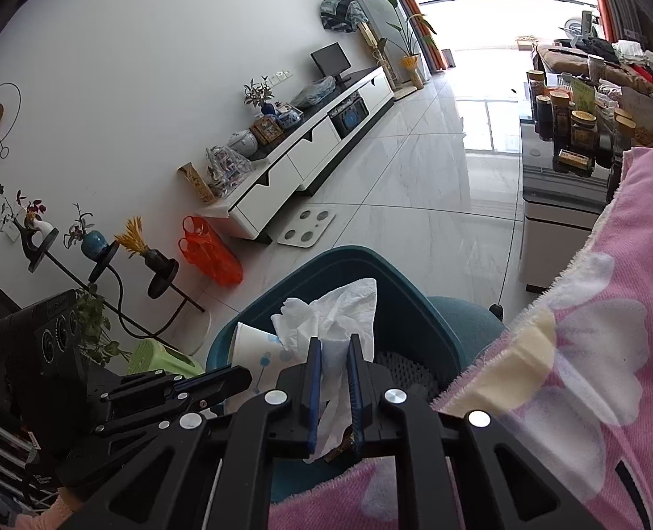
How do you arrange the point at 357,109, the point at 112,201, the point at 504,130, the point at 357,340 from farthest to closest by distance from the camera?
the point at 357,109, the point at 504,130, the point at 112,201, the point at 357,340

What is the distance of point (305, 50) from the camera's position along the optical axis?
1710 millimetres

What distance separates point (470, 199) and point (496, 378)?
116.8cm

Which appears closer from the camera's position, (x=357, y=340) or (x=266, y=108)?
(x=357, y=340)

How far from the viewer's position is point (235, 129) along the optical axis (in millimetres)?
1486

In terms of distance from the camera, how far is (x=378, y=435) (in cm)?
6.4

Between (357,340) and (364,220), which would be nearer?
(357,340)

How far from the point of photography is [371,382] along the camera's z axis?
0.285ft

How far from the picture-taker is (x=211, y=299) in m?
1.403

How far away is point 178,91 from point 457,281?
1676 millimetres

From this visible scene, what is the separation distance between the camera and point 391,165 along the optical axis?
147.7cm

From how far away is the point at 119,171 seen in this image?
104.4 centimetres

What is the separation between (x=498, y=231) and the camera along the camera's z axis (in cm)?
89.4

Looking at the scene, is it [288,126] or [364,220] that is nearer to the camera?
[364,220]

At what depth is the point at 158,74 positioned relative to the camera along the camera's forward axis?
103.3cm

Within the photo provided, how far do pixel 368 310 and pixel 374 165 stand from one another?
155.7 centimetres

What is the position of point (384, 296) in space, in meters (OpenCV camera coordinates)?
(0.052, 0.028, 0.242)

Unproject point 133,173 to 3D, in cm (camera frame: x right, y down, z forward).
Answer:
(-99.1, -48.3, 110.5)

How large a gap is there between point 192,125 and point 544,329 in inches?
66.12

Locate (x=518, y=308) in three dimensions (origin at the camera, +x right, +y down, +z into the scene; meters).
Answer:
(0.584, 0.127, 0.682)

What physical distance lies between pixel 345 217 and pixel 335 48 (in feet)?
5.635

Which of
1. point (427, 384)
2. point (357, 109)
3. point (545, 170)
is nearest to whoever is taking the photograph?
point (427, 384)

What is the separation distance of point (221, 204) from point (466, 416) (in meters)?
1.370
